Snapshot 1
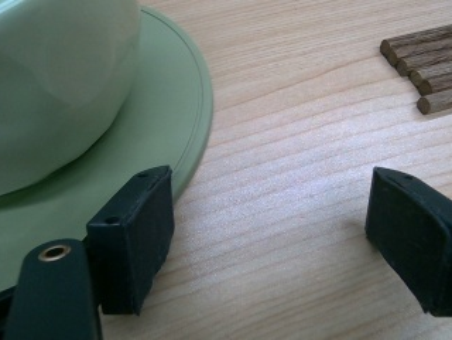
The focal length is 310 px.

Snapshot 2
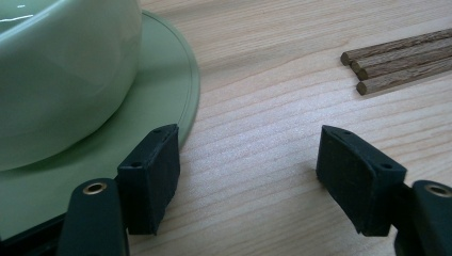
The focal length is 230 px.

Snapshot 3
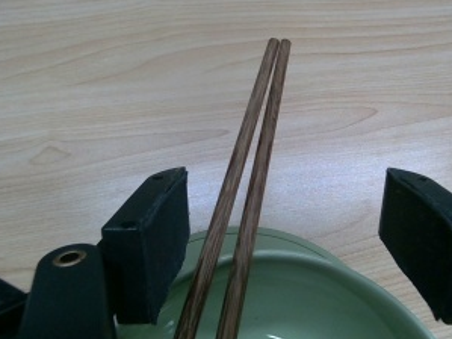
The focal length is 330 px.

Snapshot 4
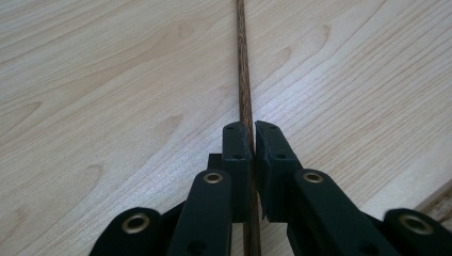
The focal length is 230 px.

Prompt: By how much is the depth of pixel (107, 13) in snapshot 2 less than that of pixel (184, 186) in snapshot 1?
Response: 4.9 cm

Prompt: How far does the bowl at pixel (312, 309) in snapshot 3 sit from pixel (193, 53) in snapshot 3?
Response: About 17.7 cm

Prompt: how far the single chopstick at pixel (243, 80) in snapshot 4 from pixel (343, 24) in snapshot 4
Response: About 8.2 cm

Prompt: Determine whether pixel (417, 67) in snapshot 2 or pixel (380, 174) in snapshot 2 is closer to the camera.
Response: Pixel (380, 174) in snapshot 2

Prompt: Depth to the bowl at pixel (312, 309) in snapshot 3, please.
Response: About 12.2 cm

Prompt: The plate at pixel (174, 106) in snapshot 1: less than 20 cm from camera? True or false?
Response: True

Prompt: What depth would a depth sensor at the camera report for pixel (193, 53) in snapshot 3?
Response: About 22.6 cm

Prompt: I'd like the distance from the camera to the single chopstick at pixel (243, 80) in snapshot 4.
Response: About 14.1 cm

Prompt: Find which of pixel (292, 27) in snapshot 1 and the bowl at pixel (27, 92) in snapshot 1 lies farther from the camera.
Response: Pixel (292, 27) in snapshot 1

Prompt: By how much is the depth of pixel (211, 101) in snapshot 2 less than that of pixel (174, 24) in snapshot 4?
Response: 4.2 cm

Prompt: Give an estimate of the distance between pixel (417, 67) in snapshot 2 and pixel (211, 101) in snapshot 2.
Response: About 11.9 cm

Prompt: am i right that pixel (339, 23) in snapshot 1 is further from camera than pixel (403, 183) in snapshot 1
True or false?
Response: True

